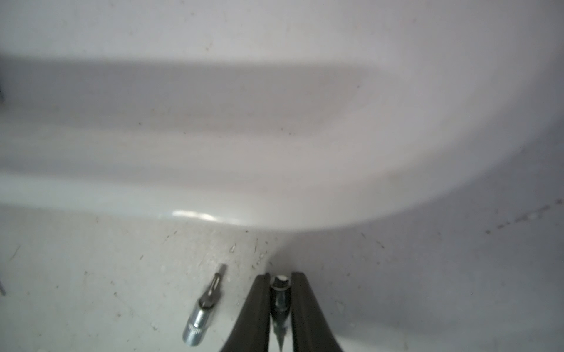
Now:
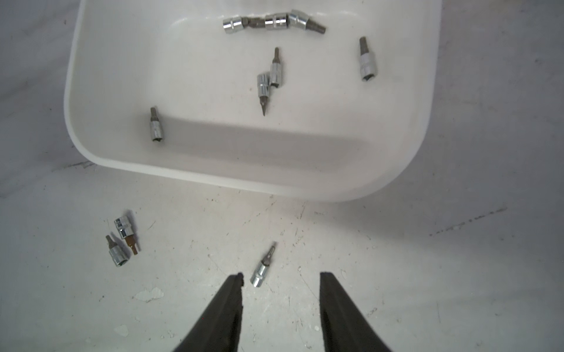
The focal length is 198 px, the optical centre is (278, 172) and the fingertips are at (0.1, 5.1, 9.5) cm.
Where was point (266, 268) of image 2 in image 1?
[206, 313]
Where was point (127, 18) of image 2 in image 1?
out of view
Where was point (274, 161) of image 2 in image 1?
[205, 121]
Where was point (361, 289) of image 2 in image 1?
[370, 330]
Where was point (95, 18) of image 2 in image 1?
out of view
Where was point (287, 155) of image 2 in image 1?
[228, 107]
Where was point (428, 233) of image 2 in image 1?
[483, 229]
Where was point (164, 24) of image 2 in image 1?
out of view
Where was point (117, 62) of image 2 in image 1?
out of view
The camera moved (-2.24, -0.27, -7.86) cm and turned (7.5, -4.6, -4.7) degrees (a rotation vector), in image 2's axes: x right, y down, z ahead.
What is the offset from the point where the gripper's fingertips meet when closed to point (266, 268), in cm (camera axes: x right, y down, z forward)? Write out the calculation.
Same point in image 1: (206, 313)
Lens distortion: small
With the camera's turn undone = (206, 313) rotated by (-7.5, 4.6, 4.7) degrees = (204, 345)
Shift in y = 345 - 268 = 77 px
Pixels from centre = 345 - 172 = 173 px
Depth = (focal length · move down - pixels from centre · move ahead) / shift = (198 · (-0.27) - 173 · (-7.86)) / 77 = (-53.46 - (-1359.78)) / 77 = 1306.32 / 77 = 17.0 cm
Right of the camera ≈ -1.1 cm
Down from the camera ≈ 7.7 cm
From the fingertips = (right, down, depth) - fingertips = (-1.1, 7.7, 17.0) - (0.1, 5.1, 9.5) = (-1.2, 2.6, 7.5) cm
Between the fingers? no
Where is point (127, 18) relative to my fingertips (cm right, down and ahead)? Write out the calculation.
Same point in image 1: out of view, so can't triangulate
Estimated depth ≈ 17.8 cm
Right of the camera ≈ -13.7 cm
Down from the camera ≈ -12.9 cm
From the fingertips = (right, down, depth) - fingertips = (-13.7, -12.9, 17.8) - (0.1, 5.1, 9.5) = (-13.8, -18.0, 8.3) cm
Between the fingers? no
